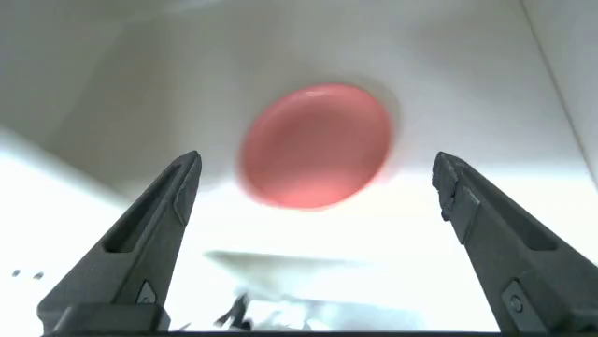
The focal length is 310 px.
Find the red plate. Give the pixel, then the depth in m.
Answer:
[318,145], 0.329 m

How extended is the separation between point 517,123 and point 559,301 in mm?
259

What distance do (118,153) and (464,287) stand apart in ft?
1.529

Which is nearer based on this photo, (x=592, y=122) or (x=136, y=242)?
(x=136, y=242)

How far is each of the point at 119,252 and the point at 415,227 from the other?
0.235 meters

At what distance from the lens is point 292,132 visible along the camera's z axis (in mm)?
347

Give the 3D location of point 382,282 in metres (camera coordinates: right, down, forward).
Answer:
(0.072, 0.097, 0.260)

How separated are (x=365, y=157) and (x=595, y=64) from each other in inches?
7.43

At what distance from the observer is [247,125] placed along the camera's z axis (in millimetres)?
377

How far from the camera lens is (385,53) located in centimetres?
36.0

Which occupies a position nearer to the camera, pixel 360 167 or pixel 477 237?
pixel 477 237

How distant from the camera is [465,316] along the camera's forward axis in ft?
0.759

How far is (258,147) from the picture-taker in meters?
0.346

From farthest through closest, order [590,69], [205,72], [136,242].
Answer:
[205,72], [590,69], [136,242]

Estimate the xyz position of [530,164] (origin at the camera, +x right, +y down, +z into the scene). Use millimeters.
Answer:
(193, -4, 250)

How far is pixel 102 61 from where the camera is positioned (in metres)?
0.569

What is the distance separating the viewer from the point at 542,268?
68 millimetres

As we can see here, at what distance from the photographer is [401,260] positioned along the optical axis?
25.6cm
